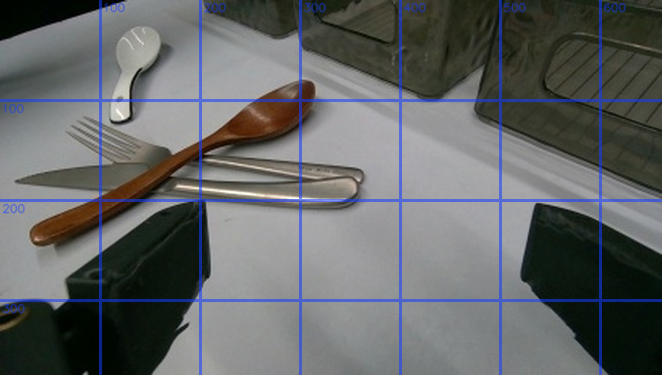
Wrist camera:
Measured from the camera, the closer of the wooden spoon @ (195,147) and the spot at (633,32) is the spot at (633,32).
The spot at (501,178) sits 7 inches from the camera.
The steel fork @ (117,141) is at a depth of 9 inches.
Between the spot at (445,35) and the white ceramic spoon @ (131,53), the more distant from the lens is the white ceramic spoon @ (131,53).
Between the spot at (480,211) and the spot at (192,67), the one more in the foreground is the spot at (480,211).
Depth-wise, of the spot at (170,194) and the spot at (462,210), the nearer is the spot at (462,210).
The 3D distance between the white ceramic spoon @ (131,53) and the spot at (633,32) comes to 14 inches.
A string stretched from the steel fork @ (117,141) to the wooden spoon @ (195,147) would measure 3 inches.
